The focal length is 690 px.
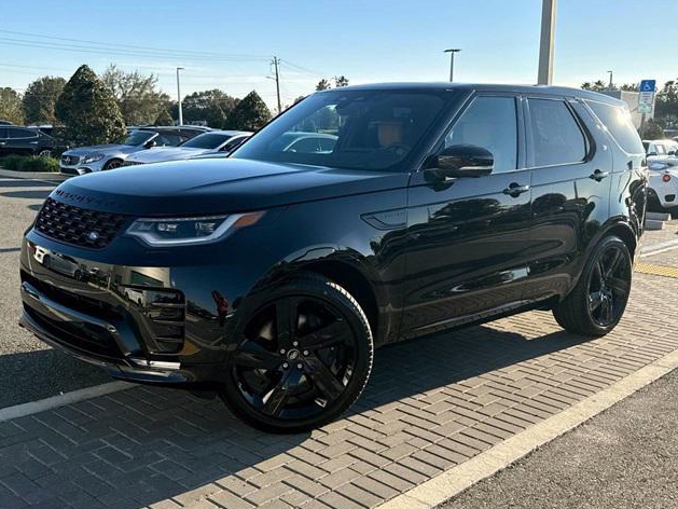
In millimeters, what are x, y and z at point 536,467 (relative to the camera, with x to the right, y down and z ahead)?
(1005, 1085, 3488)

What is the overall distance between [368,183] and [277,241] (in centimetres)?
72

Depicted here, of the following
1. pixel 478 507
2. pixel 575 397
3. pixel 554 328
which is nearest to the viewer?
pixel 478 507

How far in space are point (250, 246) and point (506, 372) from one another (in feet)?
7.96

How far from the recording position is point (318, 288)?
144 inches

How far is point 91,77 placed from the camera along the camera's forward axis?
2461cm

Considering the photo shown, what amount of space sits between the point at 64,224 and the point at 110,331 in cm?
74

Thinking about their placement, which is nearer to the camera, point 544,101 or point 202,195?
point 202,195

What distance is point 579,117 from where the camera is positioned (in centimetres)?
559

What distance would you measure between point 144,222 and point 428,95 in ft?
7.26

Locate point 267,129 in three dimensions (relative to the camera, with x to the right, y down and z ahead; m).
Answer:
(-0.55, -0.95, 5.26)

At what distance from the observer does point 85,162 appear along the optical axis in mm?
17535

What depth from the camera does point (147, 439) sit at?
366 centimetres

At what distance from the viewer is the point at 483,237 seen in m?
4.49

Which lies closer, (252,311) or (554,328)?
(252,311)

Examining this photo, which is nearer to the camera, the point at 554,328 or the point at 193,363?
the point at 193,363

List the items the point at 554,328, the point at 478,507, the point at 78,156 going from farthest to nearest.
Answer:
the point at 78,156 → the point at 554,328 → the point at 478,507

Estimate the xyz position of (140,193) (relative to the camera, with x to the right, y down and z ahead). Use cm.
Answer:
(-101, -31, 350)

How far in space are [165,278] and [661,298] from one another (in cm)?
618

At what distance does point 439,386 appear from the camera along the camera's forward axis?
15.2ft

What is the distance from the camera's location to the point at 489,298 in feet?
15.3

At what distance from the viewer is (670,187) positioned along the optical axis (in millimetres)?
16140

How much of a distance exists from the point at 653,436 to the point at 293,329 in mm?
2171
